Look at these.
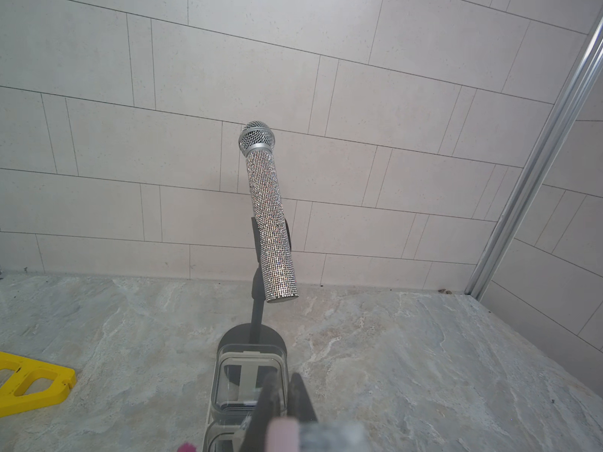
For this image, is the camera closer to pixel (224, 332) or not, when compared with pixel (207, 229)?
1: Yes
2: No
1
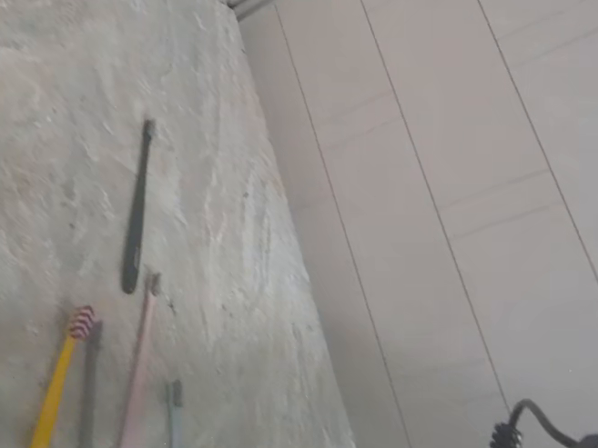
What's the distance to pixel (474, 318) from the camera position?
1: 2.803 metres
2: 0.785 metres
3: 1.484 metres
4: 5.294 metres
2
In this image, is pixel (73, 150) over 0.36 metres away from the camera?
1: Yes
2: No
1
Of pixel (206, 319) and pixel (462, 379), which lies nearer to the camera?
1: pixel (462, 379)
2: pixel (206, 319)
2
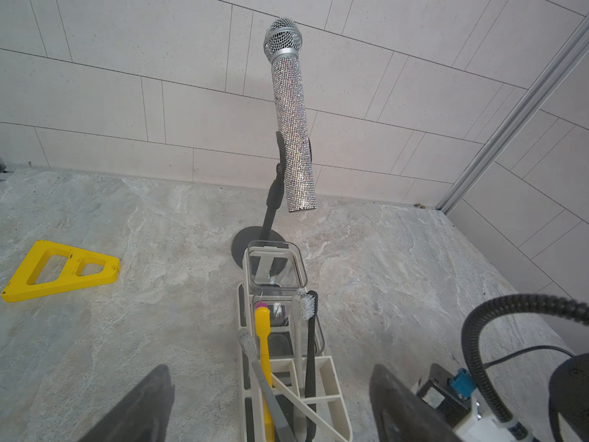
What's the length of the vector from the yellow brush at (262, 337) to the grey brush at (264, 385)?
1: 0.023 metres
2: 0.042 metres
2
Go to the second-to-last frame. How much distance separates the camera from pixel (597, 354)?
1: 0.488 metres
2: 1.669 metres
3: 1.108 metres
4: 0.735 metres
4
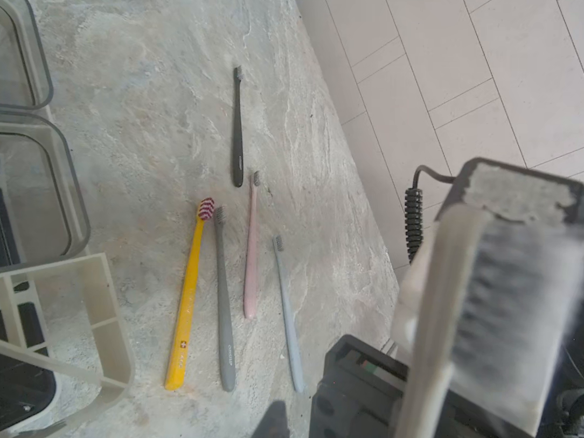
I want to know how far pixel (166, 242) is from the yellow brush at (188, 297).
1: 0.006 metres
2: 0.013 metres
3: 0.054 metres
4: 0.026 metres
3
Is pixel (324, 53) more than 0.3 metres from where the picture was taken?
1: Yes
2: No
1
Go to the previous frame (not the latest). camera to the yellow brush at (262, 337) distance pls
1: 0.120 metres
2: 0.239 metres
2
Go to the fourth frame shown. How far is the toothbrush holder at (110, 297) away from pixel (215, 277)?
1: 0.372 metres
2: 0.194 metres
2
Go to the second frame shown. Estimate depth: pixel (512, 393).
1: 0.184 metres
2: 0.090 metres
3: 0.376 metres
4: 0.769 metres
4
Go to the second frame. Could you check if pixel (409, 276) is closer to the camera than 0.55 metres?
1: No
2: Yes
1
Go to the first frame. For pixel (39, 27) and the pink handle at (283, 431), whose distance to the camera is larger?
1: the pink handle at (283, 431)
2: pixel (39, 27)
2
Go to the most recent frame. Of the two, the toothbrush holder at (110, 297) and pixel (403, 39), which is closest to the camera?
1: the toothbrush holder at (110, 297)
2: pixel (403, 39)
1
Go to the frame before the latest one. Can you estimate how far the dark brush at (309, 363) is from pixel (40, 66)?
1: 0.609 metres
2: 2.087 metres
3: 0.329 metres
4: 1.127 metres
1
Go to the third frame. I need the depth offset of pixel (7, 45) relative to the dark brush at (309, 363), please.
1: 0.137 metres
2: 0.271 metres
1
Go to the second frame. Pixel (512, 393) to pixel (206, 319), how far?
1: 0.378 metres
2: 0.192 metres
1
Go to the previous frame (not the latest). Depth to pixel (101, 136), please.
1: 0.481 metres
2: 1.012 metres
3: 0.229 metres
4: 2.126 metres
1
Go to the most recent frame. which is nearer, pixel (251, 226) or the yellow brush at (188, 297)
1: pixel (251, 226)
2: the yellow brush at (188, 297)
2
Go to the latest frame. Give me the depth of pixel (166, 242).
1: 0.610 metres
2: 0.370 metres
2
